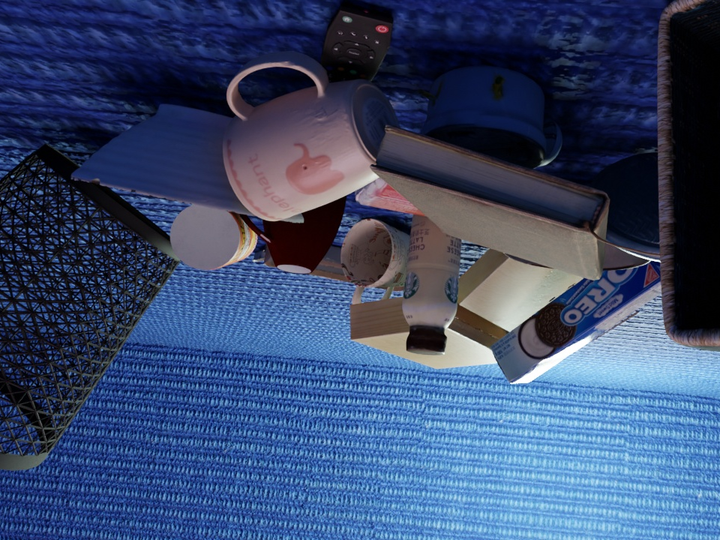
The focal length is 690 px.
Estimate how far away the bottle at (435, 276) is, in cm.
70.3
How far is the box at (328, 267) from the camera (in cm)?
101.4
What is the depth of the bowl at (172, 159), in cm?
54.9
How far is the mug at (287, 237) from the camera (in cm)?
70.9
